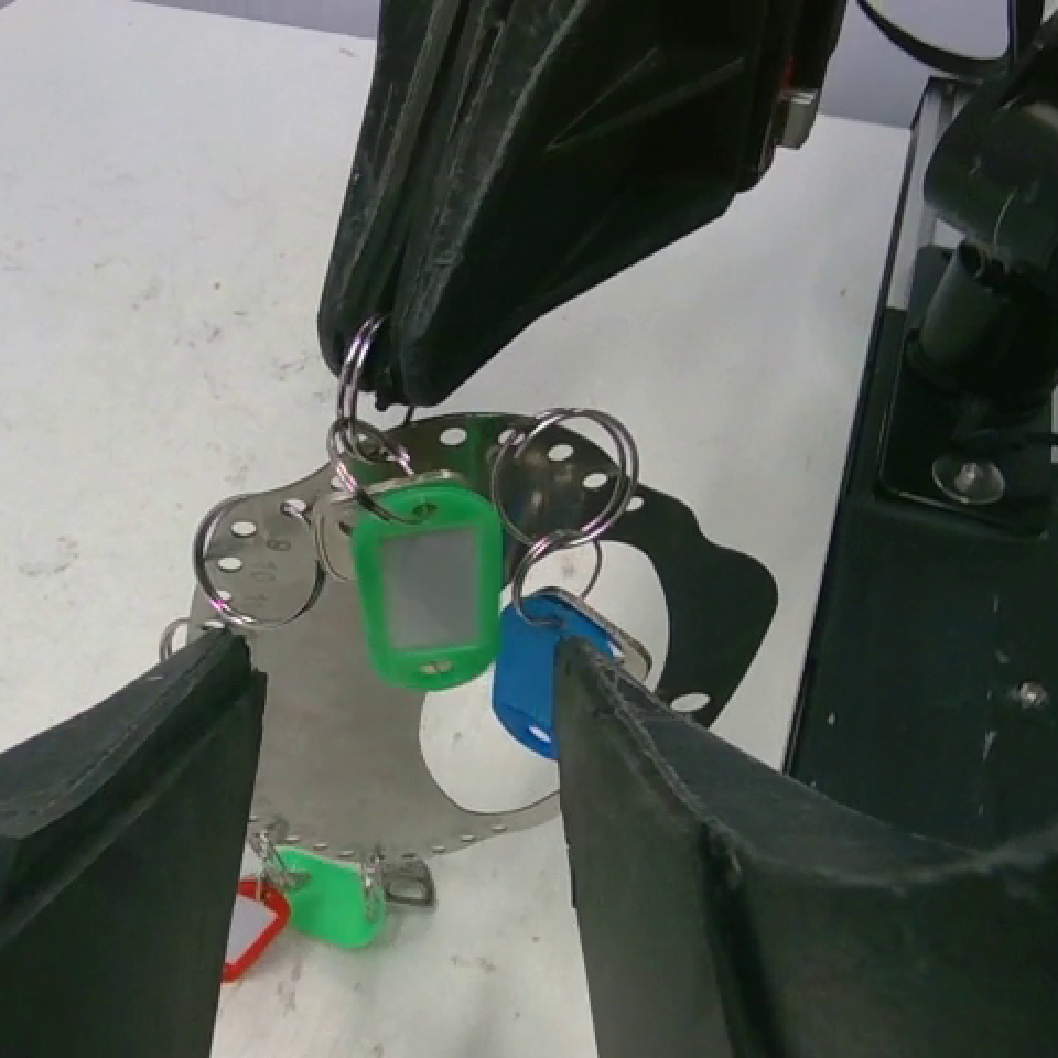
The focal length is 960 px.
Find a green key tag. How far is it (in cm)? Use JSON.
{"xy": [426, 560], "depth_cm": 14.0}
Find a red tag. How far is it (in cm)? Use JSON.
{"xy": [263, 913], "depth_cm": 30.8}
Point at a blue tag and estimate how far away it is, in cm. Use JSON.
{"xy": [530, 638], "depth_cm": 15.1}
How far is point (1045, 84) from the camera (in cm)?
35.2
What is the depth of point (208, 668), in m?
0.123
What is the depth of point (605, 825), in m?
0.102
